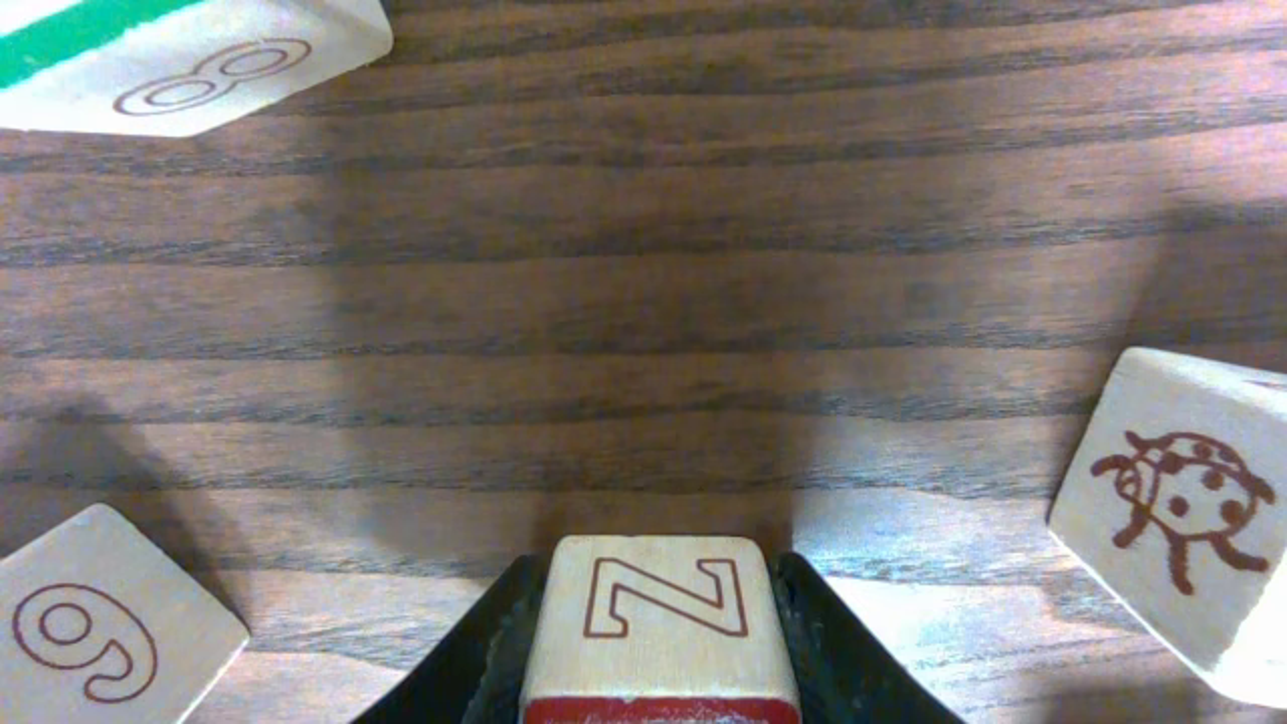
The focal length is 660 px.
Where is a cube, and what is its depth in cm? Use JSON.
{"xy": [1169, 513], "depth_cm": 7.5}
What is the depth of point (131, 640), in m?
0.09
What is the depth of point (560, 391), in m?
0.09
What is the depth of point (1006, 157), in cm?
7.9
